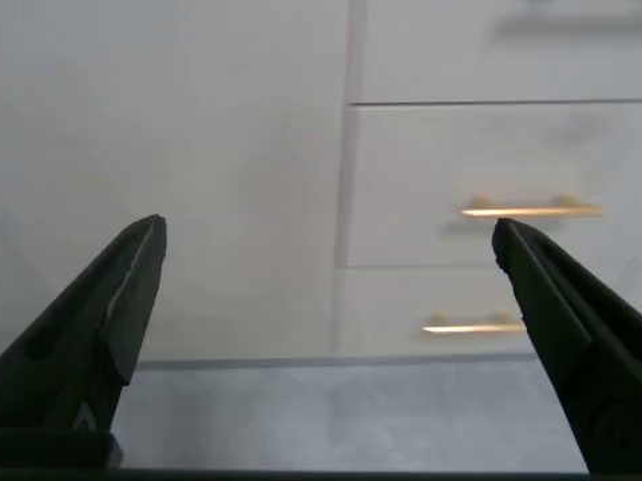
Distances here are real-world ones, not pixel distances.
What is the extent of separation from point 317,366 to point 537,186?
0.48 m

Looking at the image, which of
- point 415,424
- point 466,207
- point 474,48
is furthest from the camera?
point 415,424

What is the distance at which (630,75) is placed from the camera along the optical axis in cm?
41.9

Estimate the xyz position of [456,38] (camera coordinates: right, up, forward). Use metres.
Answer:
(0.115, 0.172, 0.372)

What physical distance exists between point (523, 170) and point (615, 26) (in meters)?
0.15

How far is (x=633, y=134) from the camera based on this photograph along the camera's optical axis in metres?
0.47

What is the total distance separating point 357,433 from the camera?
2.338 feet

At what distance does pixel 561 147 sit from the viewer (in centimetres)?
47.2

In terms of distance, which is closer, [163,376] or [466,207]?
[466,207]

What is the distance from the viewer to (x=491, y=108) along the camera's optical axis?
0.43m

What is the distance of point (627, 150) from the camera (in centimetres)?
48.5

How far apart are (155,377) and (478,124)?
66.7cm

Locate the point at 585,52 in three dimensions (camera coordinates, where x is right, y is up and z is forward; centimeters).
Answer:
(23.7, 16.9, 39.7)

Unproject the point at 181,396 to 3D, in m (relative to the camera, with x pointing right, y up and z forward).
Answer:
(-0.243, -0.272, 0.747)

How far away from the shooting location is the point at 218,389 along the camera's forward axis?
2.489 feet

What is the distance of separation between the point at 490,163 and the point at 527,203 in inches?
3.59

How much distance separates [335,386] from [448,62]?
0.57 meters

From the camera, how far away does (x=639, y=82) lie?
16.75 inches

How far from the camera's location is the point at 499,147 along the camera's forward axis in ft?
1.52

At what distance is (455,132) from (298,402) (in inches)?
20.65

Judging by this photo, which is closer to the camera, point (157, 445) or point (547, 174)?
point (547, 174)

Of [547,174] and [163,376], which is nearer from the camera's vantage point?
[547,174]

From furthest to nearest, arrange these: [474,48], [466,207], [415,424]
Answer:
1. [415,424]
2. [466,207]
3. [474,48]
